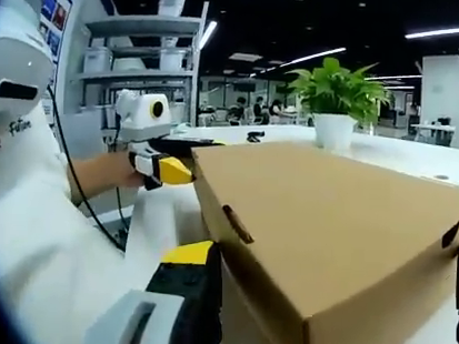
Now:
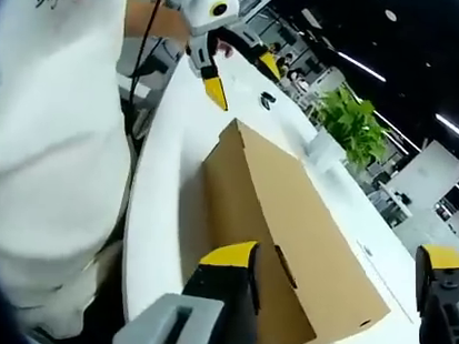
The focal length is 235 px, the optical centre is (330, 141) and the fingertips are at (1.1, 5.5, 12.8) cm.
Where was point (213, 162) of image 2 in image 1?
[201, 208]
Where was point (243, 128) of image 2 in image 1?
[199, 151]
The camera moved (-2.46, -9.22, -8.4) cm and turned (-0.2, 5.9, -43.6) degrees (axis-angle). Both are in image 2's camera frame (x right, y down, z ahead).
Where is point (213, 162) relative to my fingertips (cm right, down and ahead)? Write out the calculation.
In image 1: (201, 208)
Lens distortion: too large to triangulate
Estimated depth ≈ 30.8 cm
Right of the camera ≈ -16.8 cm
Down from the camera ≈ 3.0 cm
From the fingertips = (right, down, depth) - fingertips = (-16.8, 3.0, 30.8) - (1.1, 5.5, 12.8) = (-17.9, -2.5, 18.0) cm
If I closed now, would that point be between the fingertips? no
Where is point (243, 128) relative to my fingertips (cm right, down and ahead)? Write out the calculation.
In image 1: (199, 151)
Lens distortion: too large to triangulate
Estimated depth ≈ 31.5 cm
Right of the camera ≈ -12.2 cm
Down from the camera ≈ -1.9 cm
From the fingertips = (right, down, depth) - fingertips = (-12.2, -1.9, 31.5) - (1.1, 5.5, 12.8) = (-13.3, -7.4, 18.7) cm
If I closed now, would that point be between the fingertips? no
